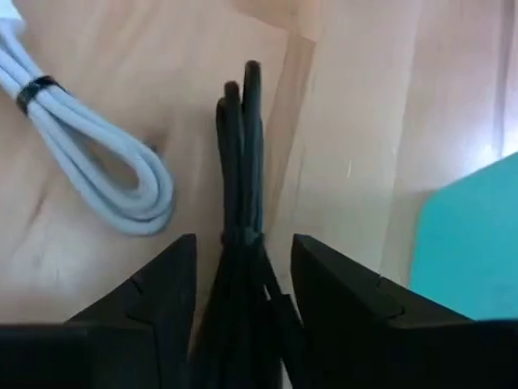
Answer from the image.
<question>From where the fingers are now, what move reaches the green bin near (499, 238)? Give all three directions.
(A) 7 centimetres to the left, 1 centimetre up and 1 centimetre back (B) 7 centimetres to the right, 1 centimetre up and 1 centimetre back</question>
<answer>(B)</answer>
